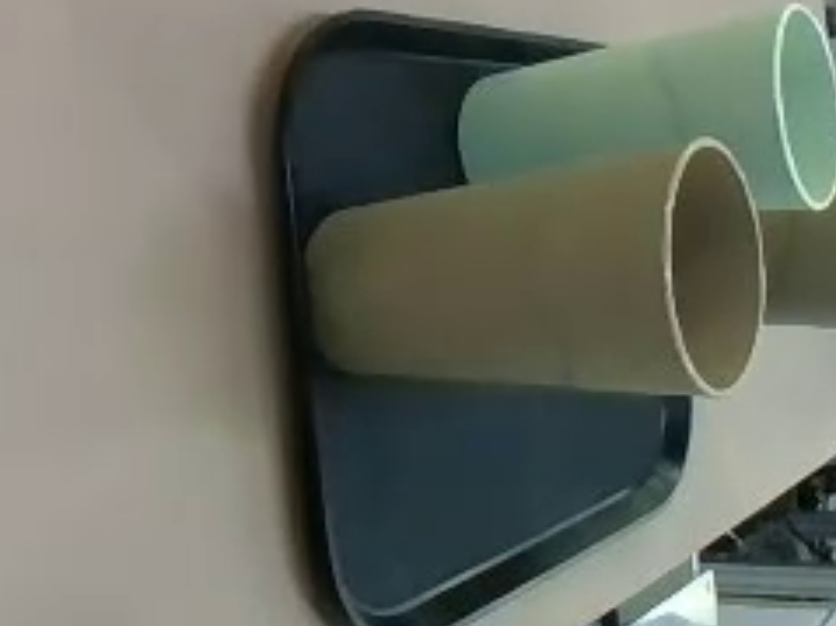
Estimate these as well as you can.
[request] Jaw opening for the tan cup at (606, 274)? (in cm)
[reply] 7.0
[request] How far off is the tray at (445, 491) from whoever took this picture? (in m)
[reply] 0.560
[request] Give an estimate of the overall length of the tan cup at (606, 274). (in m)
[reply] 0.167
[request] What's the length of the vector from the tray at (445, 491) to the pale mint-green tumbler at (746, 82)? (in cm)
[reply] 22.0
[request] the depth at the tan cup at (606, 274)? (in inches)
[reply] 15.4
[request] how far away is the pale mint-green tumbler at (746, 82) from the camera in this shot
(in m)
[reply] 0.478
